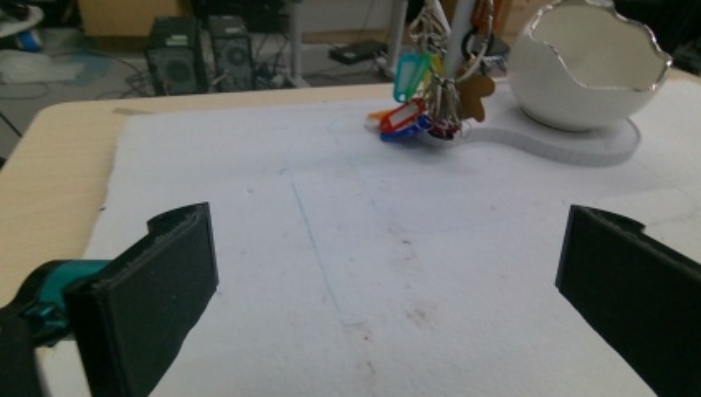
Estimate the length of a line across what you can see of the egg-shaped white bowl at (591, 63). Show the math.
Actual span ≈ 12.7 cm
Edges: (529, 22), (635, 111)
Span in pixels = √((635 − 529)² + (111 − 22)²) = 138 px
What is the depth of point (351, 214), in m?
0.262
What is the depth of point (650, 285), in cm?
6.8
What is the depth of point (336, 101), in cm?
39.5
